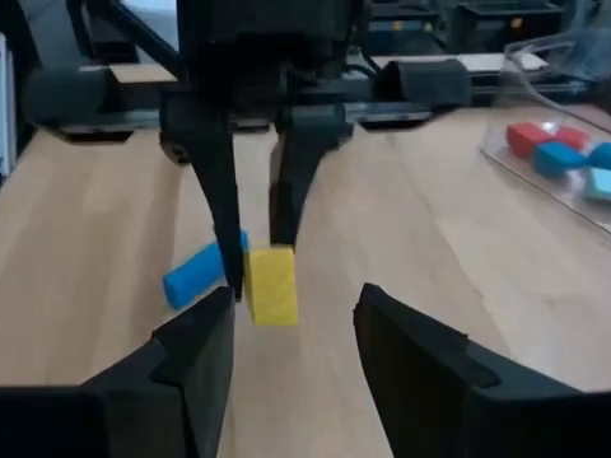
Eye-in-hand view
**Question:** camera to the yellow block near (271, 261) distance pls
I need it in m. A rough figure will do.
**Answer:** Around 0.15 m.

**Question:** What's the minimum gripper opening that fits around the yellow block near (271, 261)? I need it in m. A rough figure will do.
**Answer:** Around 0.02 m.

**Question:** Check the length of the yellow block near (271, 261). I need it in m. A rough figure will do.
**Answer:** Around 0.03 m.

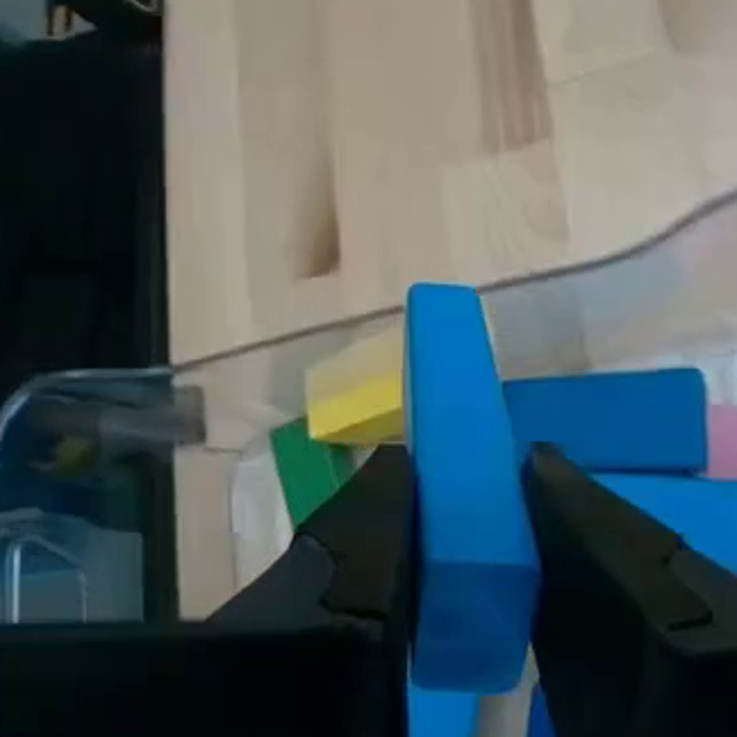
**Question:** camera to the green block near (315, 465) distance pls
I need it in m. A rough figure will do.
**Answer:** Around 0.27 m.

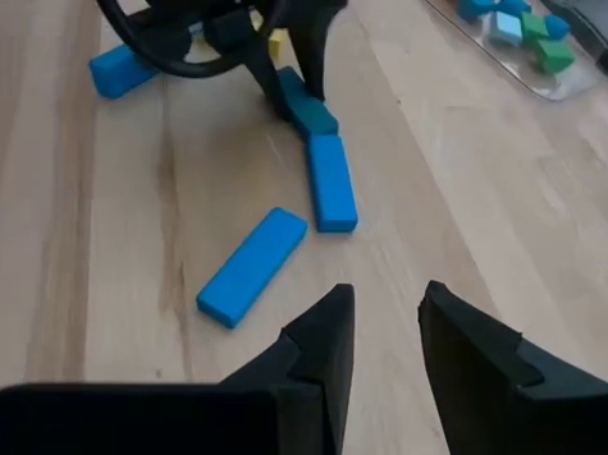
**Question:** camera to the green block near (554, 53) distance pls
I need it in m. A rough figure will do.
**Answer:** Around 0.44 m.

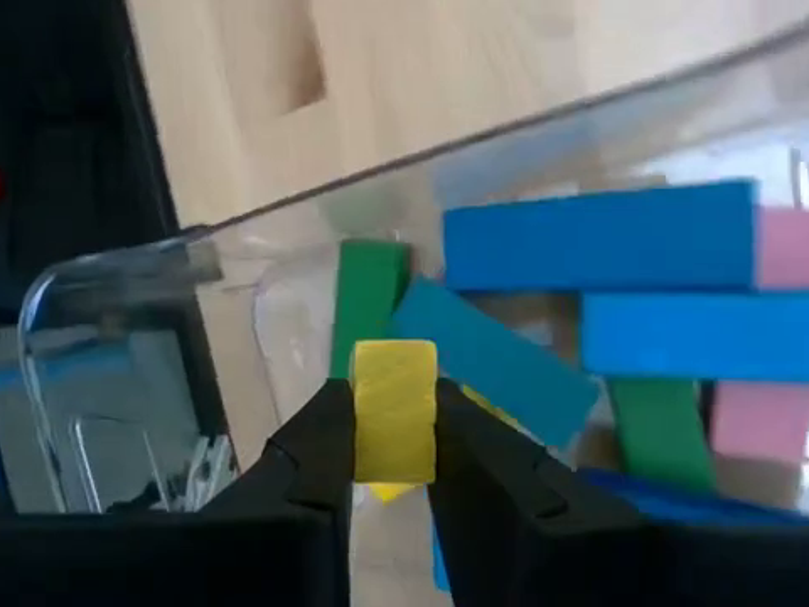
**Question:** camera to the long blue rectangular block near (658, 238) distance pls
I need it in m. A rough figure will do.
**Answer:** Around 0.16 m.

